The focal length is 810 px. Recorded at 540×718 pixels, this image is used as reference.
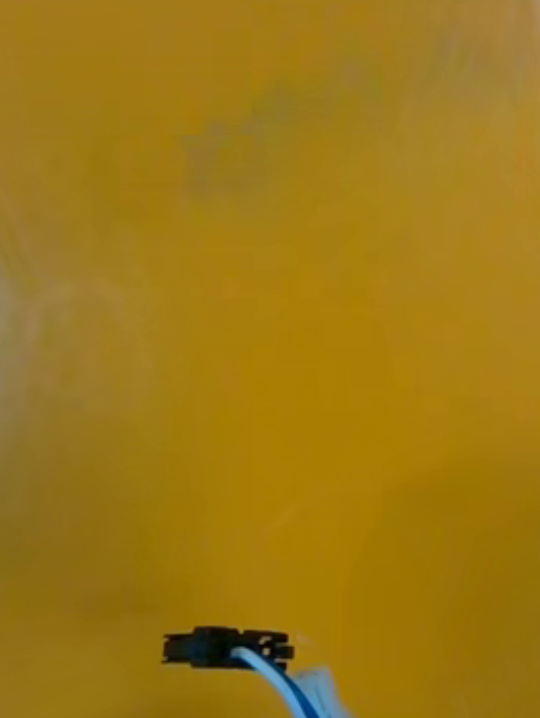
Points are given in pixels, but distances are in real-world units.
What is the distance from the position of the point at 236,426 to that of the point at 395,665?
0.05 metres

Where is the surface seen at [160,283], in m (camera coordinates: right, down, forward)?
(-0.017, -0.012, 0.129)

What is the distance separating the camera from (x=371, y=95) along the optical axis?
0.12m

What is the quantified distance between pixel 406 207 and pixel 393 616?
67 mm

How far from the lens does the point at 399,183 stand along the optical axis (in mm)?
123

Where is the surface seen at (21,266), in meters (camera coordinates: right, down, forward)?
(-0.039, -0.014, 0.130)

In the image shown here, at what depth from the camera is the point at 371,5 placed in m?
0.12

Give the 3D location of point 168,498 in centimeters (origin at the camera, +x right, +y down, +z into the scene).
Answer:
(-1.7, 2.3, 13.4)

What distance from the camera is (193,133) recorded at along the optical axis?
125 millimetres

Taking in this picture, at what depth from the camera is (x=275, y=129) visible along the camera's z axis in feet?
0.41

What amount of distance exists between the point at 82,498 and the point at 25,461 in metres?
0.01

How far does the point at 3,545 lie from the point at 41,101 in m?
0.07

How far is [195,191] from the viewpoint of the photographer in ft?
0.41

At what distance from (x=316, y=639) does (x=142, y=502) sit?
1.47 inches

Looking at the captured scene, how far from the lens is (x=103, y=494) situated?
0.13m

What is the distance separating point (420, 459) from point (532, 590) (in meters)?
0.03

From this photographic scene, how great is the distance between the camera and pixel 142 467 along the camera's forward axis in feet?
0.44

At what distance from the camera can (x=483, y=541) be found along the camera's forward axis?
0.13 meters
